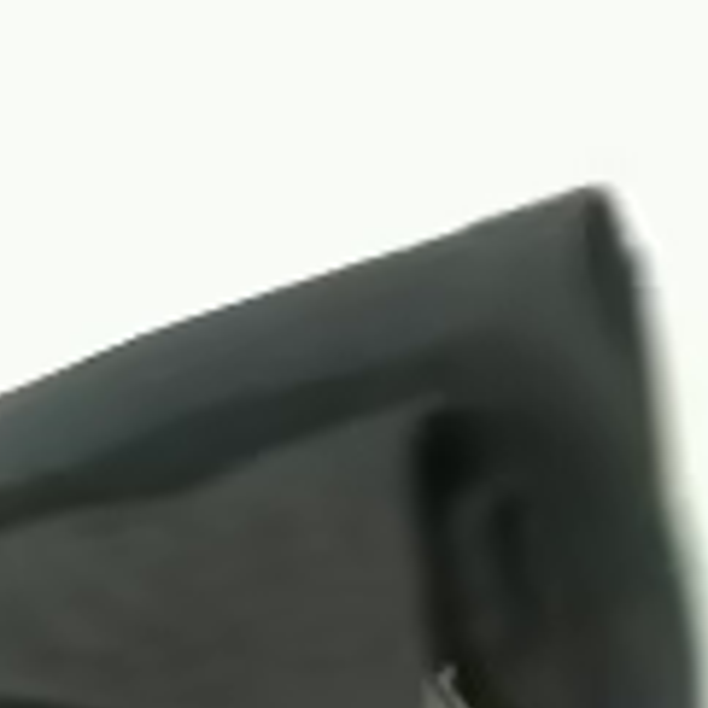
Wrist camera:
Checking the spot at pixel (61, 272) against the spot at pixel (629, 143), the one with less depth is the spot at pixel (629, 143).
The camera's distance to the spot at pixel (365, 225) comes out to 24.3 cm.
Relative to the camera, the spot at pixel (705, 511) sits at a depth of 21.4 cm.
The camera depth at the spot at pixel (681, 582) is 21.9 cm.
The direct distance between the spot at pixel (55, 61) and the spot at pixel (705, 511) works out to 16.2 cm.
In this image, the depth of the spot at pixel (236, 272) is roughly 26.2 cm.
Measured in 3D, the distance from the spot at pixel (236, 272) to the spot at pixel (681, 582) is 10.0 cm.
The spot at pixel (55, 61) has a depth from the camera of 28.5 cm.
